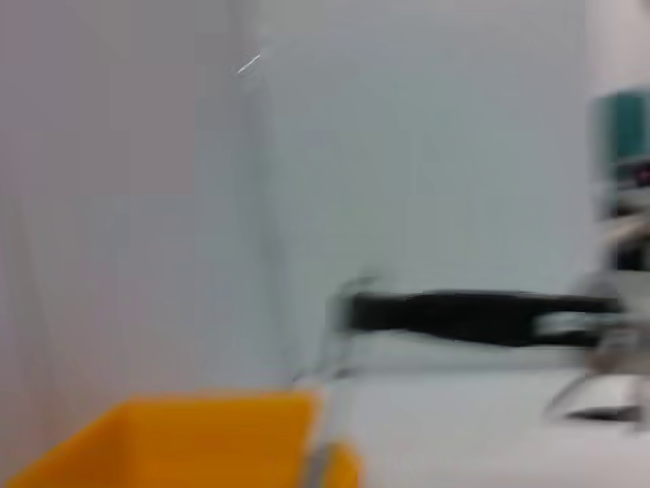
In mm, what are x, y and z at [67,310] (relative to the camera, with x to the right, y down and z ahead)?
(-202, 52, 502)

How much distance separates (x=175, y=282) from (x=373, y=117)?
31.1 centimetres

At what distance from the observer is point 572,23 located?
656mm

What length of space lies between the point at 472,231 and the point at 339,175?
0.178 meters

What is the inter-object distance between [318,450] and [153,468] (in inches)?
5.96

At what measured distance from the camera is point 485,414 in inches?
26.13

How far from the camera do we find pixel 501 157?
0.711 m

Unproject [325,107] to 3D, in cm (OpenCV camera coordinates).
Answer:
(0.9, -17.3, 76.8)

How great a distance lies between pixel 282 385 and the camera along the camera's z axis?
2.734ft

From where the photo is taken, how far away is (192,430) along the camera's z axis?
51.4cm

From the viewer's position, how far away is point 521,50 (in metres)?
0.680

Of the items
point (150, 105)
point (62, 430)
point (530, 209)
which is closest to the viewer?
point (62, 430)

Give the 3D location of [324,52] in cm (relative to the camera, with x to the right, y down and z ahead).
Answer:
(0.8, -23.6, 75.5)

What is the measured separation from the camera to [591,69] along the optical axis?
0.659 metres

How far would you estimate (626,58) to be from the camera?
2.169 metres

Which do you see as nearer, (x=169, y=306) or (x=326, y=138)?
(x=169, y=306)

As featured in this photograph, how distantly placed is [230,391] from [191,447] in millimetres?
198

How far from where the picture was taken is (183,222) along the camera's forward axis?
2.138ft

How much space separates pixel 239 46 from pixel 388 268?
33.8 centimetres

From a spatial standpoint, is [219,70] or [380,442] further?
[219,70]

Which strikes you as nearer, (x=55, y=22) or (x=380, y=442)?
(x=55, y=22)

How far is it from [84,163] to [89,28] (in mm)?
119

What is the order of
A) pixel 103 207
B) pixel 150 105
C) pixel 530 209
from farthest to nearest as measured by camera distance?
pixel 530 209
pixel 150 105
pixel 103 207
